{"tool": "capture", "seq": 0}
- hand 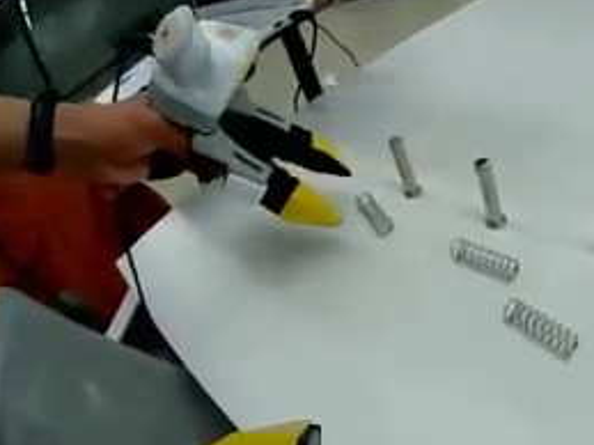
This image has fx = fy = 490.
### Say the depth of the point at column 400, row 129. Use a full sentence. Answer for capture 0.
The point at column 400, row 129 sits 0.530 meters from the camera.

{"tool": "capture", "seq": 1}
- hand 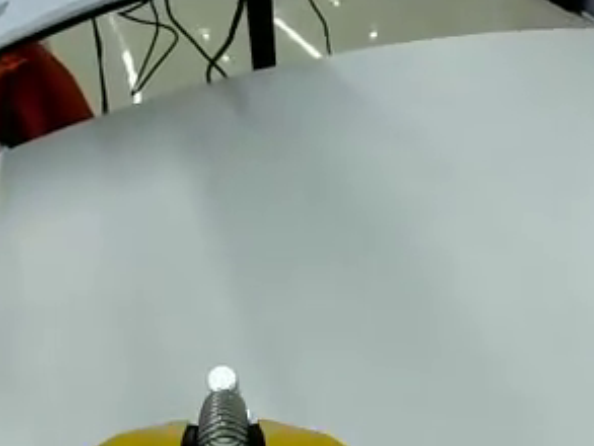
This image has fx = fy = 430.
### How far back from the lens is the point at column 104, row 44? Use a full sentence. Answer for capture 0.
Seen from the camera, the point at column 104, row 44 lies at a depth of 5.351 meters.

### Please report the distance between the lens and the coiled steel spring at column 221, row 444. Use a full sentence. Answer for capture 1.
The coiled steel spring at column 221, row 444 appears at a camera distance of 0.104 meters.

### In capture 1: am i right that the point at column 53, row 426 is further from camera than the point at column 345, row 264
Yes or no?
No

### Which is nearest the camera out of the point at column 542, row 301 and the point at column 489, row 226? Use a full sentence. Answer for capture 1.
Between the point at column 542, row 301 and the point at column 489, row 226, the one more in the foreground is the point at column 542, row 301.

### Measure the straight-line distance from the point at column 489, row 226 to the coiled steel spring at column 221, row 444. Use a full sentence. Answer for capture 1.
A straight line from the point at column 489, row 226 to the coiled steel spring at column 221, row 444 would be 0.253 meters long.

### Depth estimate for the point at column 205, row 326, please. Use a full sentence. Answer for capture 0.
The depth of the point at column 205, row 326 is 0.419 meters.

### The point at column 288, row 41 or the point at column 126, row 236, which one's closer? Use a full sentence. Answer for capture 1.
Measured from the camera, the closer of the point at column 126, row 236 and the point at column 288, row 41 is the point at column 126, row 236.

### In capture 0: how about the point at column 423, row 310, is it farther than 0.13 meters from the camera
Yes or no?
Yes

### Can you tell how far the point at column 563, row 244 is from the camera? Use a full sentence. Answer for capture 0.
From where the picture was taken, the point at column 563, row 244 is about 0.302 meters away.

